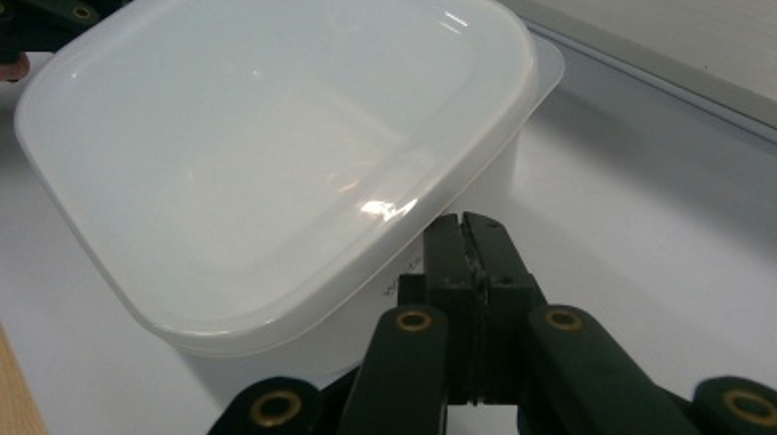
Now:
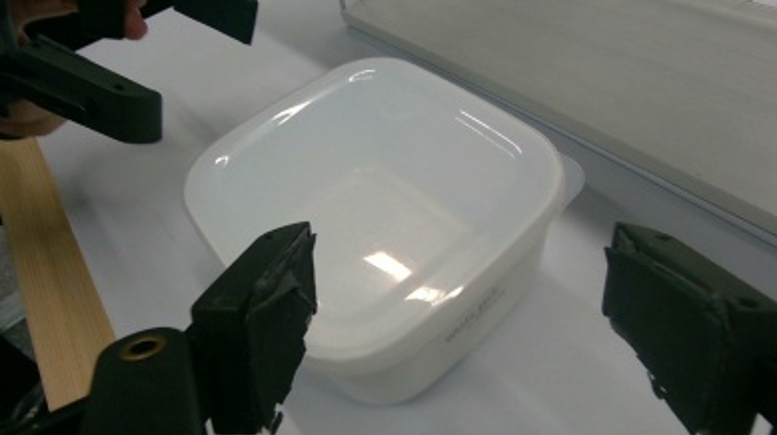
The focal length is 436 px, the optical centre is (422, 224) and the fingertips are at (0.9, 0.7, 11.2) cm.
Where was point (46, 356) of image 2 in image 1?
out of view
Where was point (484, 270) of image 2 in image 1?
[425, 195]
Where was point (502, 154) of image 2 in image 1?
[451, 37]
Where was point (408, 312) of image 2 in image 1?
[321, 256]
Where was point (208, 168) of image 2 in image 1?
[54, 87]
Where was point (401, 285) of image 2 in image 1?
[316, 217]
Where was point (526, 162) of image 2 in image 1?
[485, 46]
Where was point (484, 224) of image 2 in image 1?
[427, 133]
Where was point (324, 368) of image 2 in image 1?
[194, 347]
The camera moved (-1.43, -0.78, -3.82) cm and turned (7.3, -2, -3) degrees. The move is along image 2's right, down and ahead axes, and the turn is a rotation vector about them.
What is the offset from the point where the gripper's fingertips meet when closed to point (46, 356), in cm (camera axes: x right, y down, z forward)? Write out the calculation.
Same point in image 1: out of view, so can't triangulate
Depth ≈ 22.7 cm
Right of the camera ≈ -19.8 cm
Down from the camera ≈ 6.9 cm
From the fingertips = (right, down, depth) - fingertips = (-19.8, 6.9, 22.7) - (0.9, 0.7, 11.2) = (-20.7, 6.2, 11.5) cm
Between the fingers? no
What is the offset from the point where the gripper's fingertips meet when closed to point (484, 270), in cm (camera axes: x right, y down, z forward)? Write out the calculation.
Same point in image 1: (425, 195)
Lens distortion: small
With the camera's turn undone = (425, 195) rotated by (-7.3, 2, 3) degrees = (440, 251)
Disparity in x = 440 - 484 = -44 px
Pixels from centre = 440 - 422 = 18 px
Depth = (focal length * move right - pixels from centre * move ahead) / disparity = (436 * (-1.43) - 18 * (-3.82)) / (-44) = (-623.48 - (-68.76)) / (-44) = -554.72 / (-44) = 12.6 cm
Right of the camera = (x - centre x) * depth / focal length = (484 - 422) * 12.6 / 436 = 1.8 cm
Down from the camera = (y - centre y) * depth / focal length = (270 - 224) * 12.6 / 436 = 1.3 cm
From the fingertips = (right, down, depth) - fingertips = (1.8, 1.3, 12.6) - (0.9, 0.7, 11.2) = (0.9, 0.6, 1.4) cm
Between the fingers? maybe
